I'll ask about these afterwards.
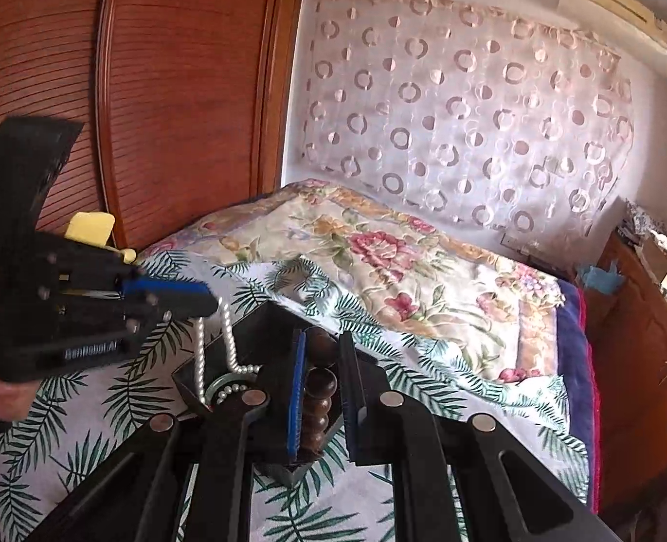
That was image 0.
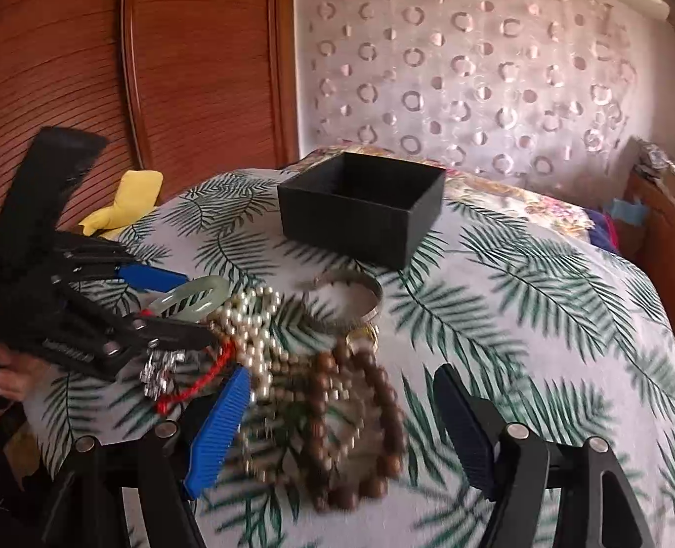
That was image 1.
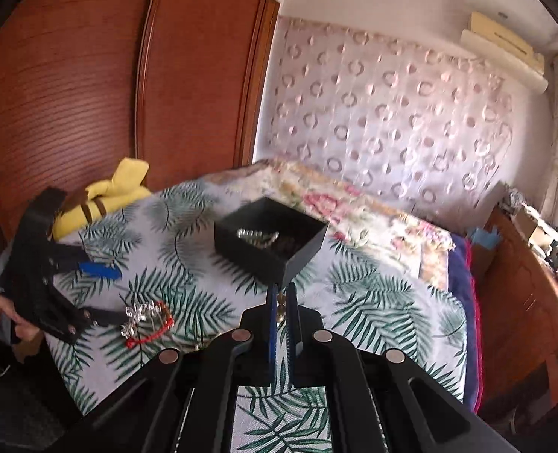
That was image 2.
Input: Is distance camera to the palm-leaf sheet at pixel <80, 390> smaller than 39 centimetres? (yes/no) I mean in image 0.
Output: Yes
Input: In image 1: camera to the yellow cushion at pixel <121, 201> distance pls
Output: The yellow cushion at pixel <121, 201> sits about 53.4 centimetres away.
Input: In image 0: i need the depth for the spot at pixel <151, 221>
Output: The spot at pixel <151, 221> sits about 89.7 centimetres away.
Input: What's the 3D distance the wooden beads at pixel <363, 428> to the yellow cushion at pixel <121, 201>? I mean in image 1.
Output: I get 67.0 centimetres.
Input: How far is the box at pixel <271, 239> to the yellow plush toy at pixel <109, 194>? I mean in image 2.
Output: Around 58.0 centimetres.
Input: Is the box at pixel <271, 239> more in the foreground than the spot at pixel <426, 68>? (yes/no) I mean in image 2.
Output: Yes
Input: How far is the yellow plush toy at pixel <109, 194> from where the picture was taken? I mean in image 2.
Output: Around 58.6 centimetres.
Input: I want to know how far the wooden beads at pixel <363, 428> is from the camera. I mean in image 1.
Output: Around 15.0 centimetres.
